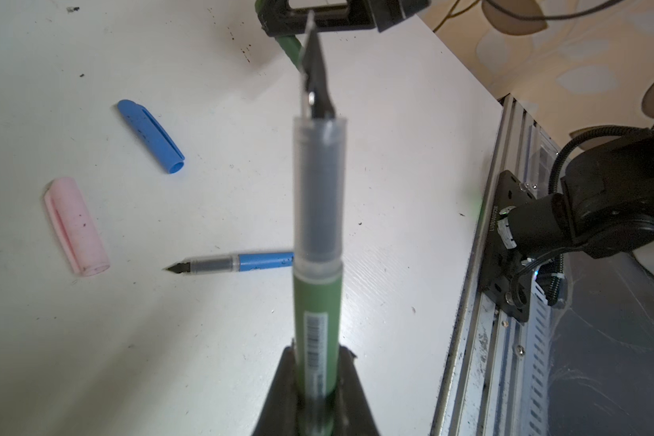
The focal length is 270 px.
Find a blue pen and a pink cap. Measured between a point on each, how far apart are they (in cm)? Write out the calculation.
Blue pen: at (231, 263), depth ≈ 18.8 cm
Pink cap: at (78, 237), depth ≈ 15.4 cm
Gap across the image ≈ 8.1 cm
Depth gap = 18.8 - 15.4 = 3.4 cm
Straight-line distance = sqrt(gap across the image^2 + depth gap^2) = sqrt(8.1^2 + 3.4^2) = 8.8 cm
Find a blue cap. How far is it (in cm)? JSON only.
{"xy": [136, 115], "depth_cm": 19.1}
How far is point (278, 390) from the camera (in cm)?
7.2
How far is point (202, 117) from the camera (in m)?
0.223
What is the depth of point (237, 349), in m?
0.178
